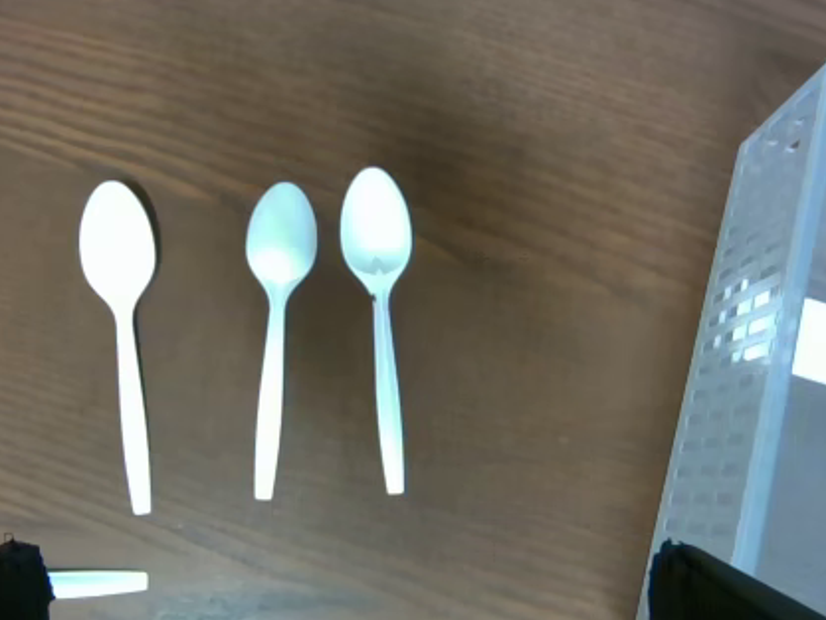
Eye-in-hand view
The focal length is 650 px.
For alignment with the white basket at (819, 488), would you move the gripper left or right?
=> Pretty sure it's right.
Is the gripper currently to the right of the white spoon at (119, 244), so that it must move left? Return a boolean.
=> true
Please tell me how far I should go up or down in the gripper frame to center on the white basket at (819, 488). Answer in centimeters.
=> It's 13.8 centimeters down.
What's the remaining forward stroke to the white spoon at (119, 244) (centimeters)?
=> 25.2 centimeters.
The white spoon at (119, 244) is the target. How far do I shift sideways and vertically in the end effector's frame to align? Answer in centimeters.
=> The gripper should go 11.4 centimeters left and 2.4 centimeters down.
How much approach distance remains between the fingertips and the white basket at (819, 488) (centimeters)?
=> Looks like 19.7 centimeters.
